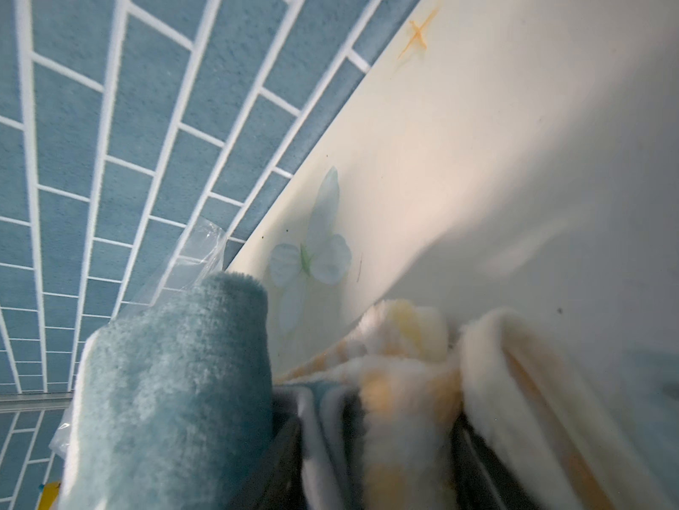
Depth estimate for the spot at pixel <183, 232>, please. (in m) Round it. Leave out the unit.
0.36

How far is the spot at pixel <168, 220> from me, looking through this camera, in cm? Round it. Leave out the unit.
34

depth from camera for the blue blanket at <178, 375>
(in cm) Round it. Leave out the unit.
11

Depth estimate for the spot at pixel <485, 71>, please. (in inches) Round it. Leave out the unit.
5

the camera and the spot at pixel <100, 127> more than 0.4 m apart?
No

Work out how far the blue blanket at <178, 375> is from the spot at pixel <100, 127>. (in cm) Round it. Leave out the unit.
23

